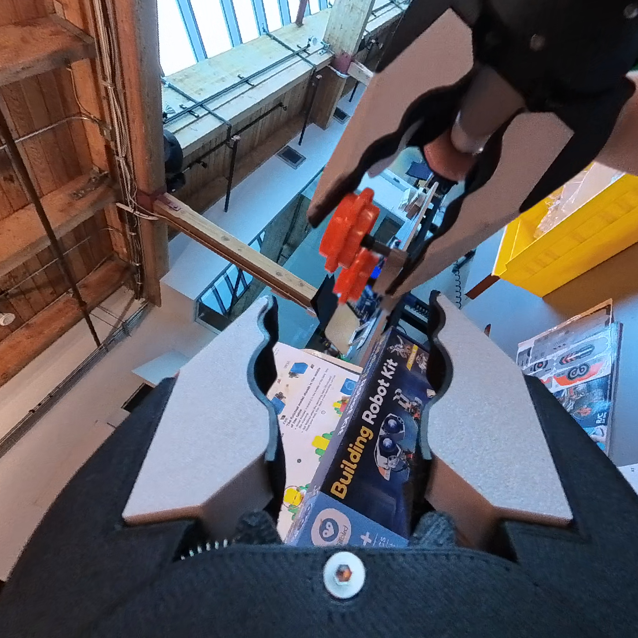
Is the assembly at x=346, y=225 more distant from the camera than 300 millimetres? Write 1 for yes and 0 for no. 0
From the camera, how far is the yellow bin at x=595, y=225? I need it in millimetres. Roughly is fine. Reply in plain English. The yellow bin at x=595, y=225 lies at roughly 467 millimetres from the camera.
Give the depth of the dark blue kit box at x=371, y=445 relative to the camera. I need it in millimetres. Roughly is fine. Reply in plain English. The dark blue kit box at x=371, y=445 is at a depth of 434 millimetres.
Is the surface at x=44, y=554 more remote from the camera than the surface at x=215, y=406? Write 1 for yes and 0 for no. 0
Are the camera and the surface at x=61, y=356 separated by more than 3000 millimetres? Write 1 for yes and 0 for no. 1
Depth of the surface at x=74, y=74 from the viewer? I need it in millimetres. Roughly is fine. Reply in plain English. The range from the camera to the surface at x=74, y=74 is 2786 millimetres.
Can you tell how far the surface at x=535, y=258 is from the camera? I need it in millimetres. Roughly is fine. Reply in plain English. The distance between the camera and the surface at x=535, y=258 comes out to 545 millimetres.
From the camera's point of view, how much farther is the surface at x=602, y=195 than the surface at x=558, y=425? I need it in millimetres. Roughly is fine. Reply in plain English. Along the optical axis, the surface at x=602, y=195 is offset behind the surface at x=558, y=425 by 361 millimetres.
